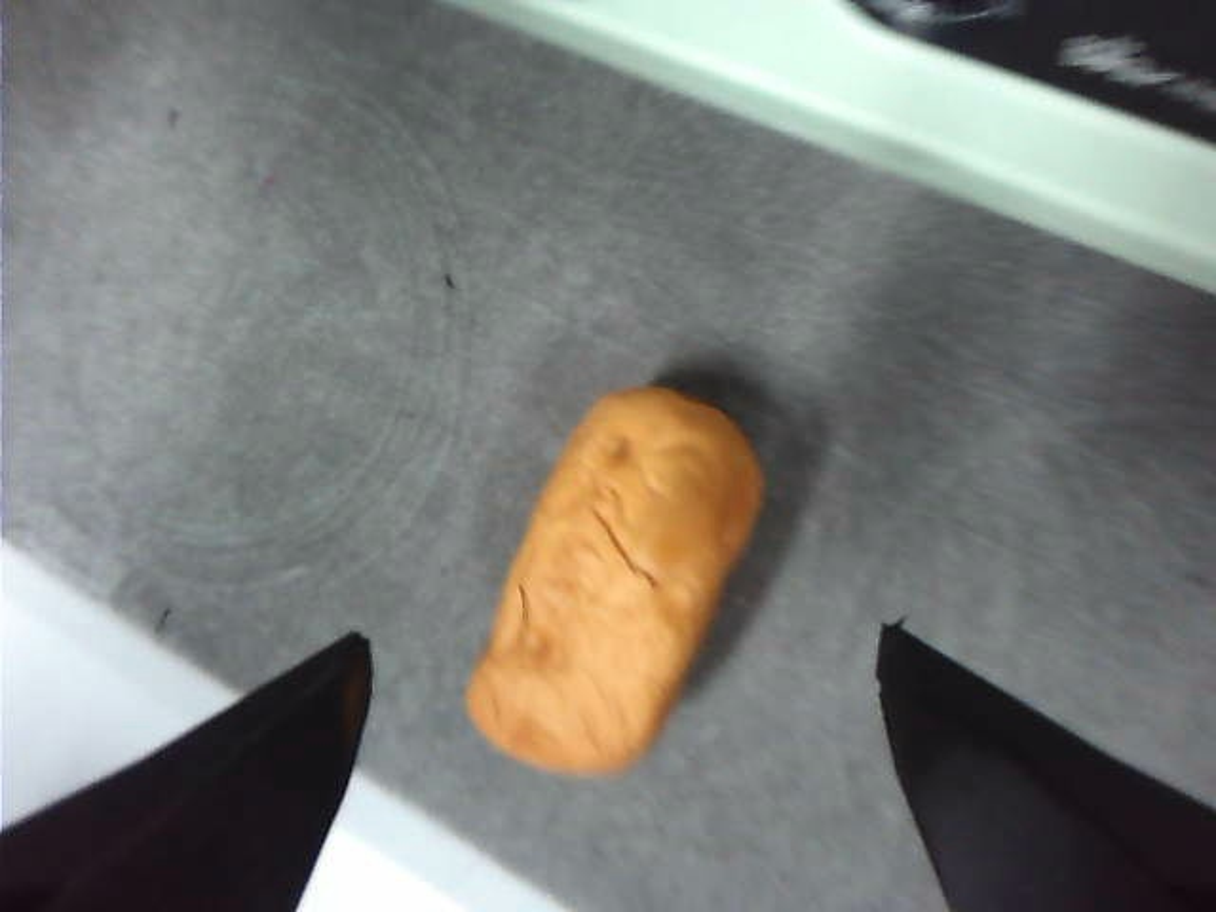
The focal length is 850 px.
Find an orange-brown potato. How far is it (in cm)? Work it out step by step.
Position in the image: (648, 508)
Edge pixels: (532, 765), (696, 402)
Size in the image = √((696 − 532)² + (765 − 402)²) = 398 px
Real size ≈ 9.0 cm
Depth = focal length × real size ÷ size in the image = 850 × 9.0 ÷ 398 = 19.2 cm
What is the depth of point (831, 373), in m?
0.214
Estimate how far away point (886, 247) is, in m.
0.210
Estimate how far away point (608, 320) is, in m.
0.230
